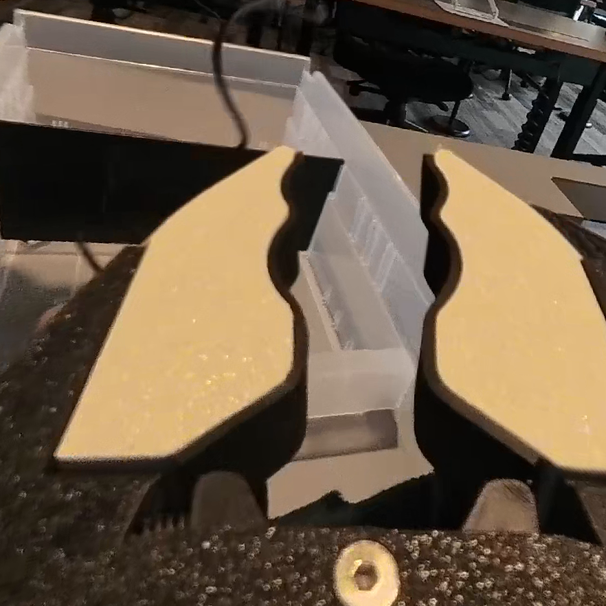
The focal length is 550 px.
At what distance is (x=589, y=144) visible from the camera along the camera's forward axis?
3248mm

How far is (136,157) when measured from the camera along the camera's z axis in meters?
0.315

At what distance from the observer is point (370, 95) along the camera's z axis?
2.749 metres

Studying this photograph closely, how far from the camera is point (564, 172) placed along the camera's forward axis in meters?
0.654

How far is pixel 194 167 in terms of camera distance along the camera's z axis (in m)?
0.326

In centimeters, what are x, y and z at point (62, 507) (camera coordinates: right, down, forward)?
(-2.4, 2.0, 6.7)

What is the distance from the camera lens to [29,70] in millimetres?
389

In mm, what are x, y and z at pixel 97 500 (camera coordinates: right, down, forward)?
(-21, 19, 67)

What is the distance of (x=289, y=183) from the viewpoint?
11.1 cm

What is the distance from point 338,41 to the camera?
2101 millimetres

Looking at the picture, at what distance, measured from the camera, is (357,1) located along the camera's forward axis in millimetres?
1470
